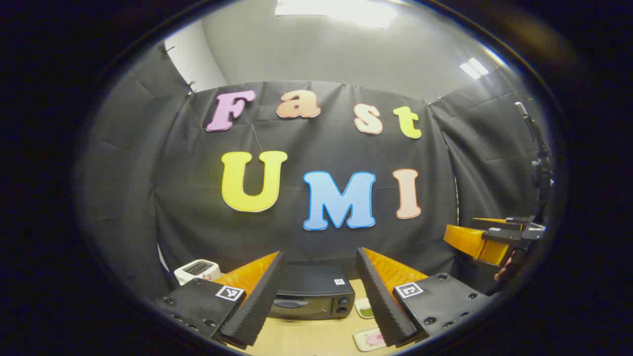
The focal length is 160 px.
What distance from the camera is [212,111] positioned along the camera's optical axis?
755mm

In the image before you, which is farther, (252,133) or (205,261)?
(252,133)

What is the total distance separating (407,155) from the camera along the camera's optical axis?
833 mm

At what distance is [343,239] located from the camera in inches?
28.31

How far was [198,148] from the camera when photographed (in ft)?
2.285

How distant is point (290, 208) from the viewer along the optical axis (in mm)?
721

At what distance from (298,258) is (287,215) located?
251 mm

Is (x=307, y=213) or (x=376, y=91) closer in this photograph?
(x=307, y=213)

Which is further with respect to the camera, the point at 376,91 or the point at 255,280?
the point at 376,91

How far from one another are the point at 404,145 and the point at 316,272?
35.62 inches

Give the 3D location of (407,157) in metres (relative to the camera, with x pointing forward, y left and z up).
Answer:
(0.830, -0.541, 0.162)

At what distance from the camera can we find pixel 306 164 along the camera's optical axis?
0.769m

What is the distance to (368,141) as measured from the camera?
2.690 ft

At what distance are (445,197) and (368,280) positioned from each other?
0.985m

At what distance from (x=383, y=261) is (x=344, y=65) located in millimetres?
2310

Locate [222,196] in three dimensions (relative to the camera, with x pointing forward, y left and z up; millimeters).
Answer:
(687, 474, -84)

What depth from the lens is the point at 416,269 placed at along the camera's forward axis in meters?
0.708

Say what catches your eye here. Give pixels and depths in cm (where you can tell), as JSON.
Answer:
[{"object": "black electric oven", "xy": [311, 296], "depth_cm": 35.4}, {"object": "wooden table", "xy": [306, 336]}, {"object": "white appliance", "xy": [198, 269]}]
